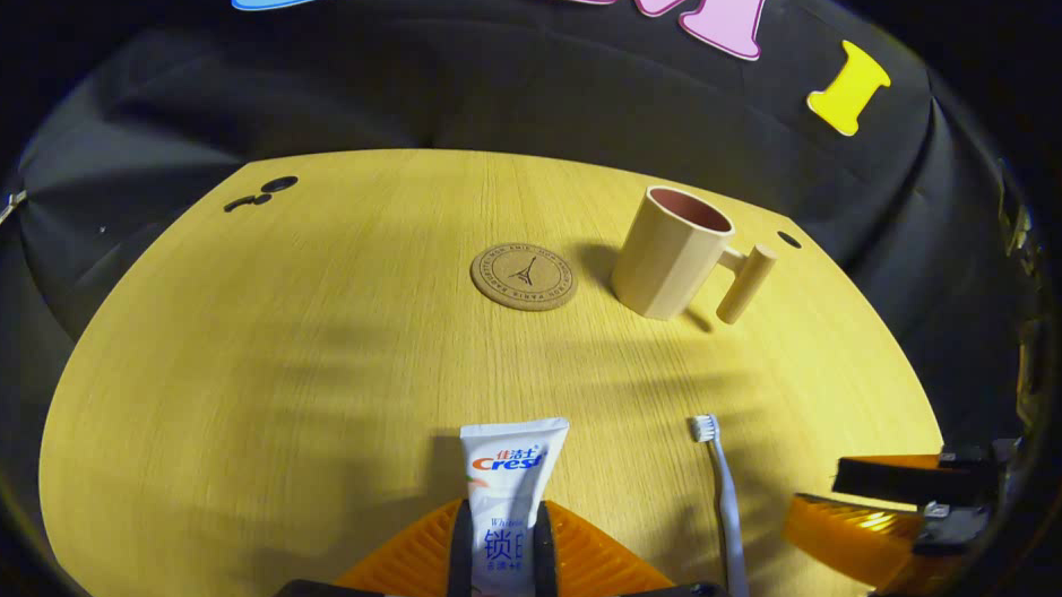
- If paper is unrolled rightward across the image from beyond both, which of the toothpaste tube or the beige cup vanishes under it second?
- the beige cup
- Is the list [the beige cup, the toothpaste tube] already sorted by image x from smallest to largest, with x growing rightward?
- no
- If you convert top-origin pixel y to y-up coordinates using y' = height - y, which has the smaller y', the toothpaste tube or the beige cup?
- the toothpaste tube
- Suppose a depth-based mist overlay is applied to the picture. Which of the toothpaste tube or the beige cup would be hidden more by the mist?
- the beige cup
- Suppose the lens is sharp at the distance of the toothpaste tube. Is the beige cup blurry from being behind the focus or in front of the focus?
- behind the focus
